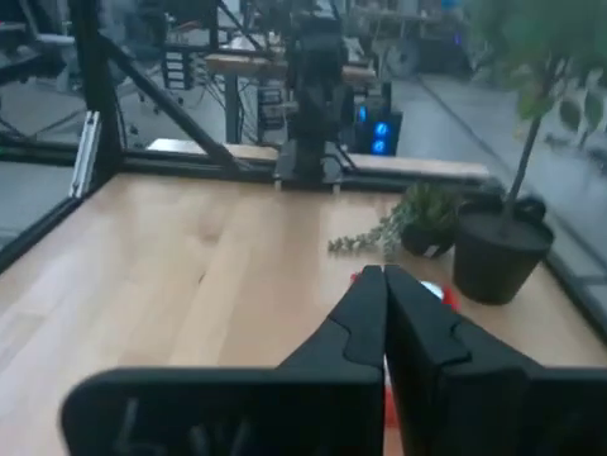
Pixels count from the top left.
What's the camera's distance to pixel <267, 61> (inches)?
73.9 inches

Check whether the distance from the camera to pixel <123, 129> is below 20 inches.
no

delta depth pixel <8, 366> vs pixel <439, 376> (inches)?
13.3 inches

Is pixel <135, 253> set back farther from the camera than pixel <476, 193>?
no

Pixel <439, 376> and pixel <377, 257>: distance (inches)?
20.8 inches

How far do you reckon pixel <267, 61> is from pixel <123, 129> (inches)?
48.5 inches

